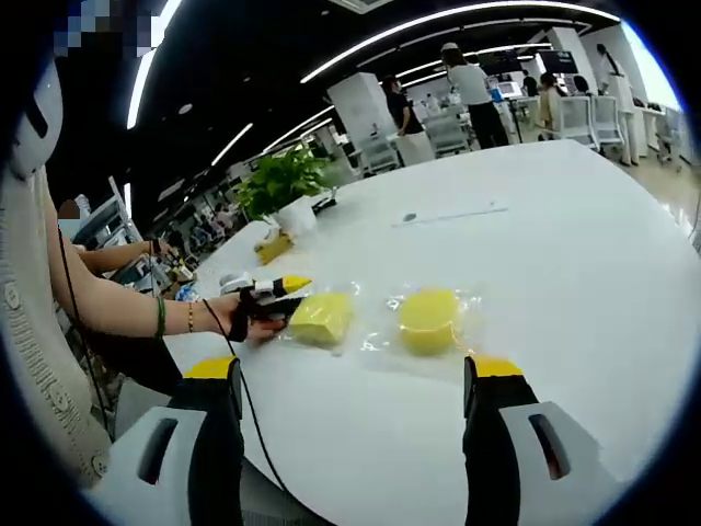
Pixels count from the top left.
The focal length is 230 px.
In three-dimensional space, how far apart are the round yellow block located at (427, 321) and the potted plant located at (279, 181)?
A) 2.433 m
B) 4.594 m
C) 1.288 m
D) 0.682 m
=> D) 0.682 m
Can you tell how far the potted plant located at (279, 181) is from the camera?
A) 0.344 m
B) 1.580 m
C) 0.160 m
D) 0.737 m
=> D) 0.737 m
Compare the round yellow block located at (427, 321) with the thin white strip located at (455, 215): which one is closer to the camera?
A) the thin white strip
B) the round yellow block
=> B) the round yellow block
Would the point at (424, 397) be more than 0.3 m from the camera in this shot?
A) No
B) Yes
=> A) No
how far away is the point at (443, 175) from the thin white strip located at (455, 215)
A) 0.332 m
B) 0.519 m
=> A) 0.332 m
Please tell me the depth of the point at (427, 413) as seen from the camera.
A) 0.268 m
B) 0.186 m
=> B) 0.186 m
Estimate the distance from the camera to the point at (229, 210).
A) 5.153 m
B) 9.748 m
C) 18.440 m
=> A) 5.153 m
